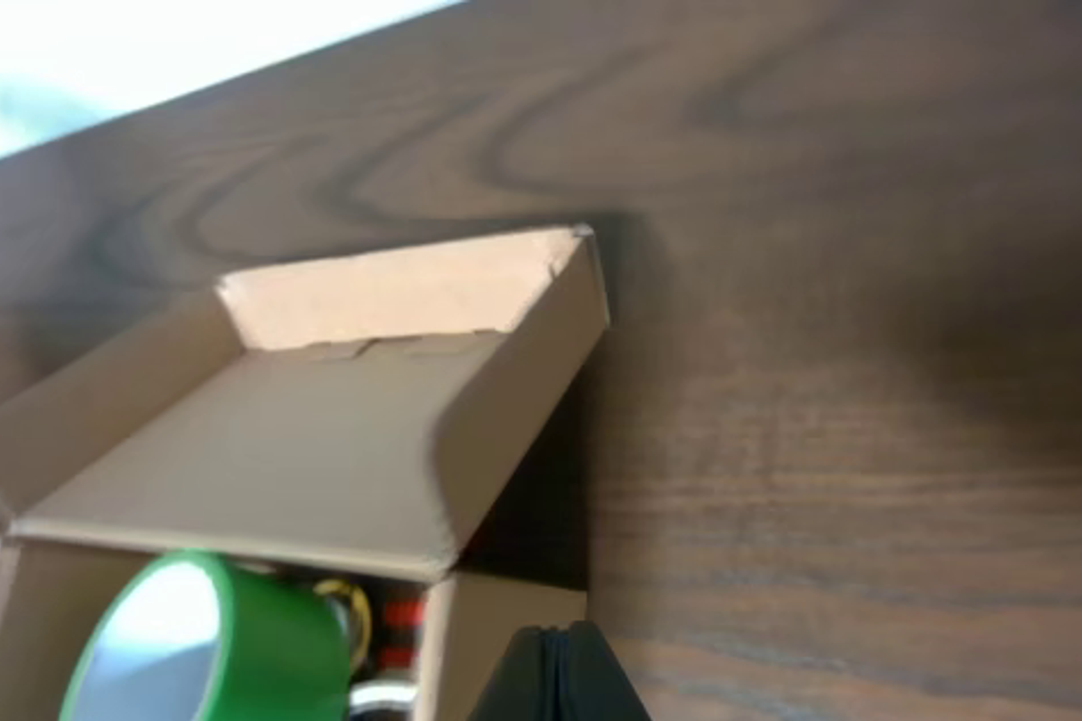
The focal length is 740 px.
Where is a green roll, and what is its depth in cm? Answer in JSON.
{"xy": [211, 681], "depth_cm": 21.9}
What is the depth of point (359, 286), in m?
0.320
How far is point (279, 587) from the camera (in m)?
0.259
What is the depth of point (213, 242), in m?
0.424
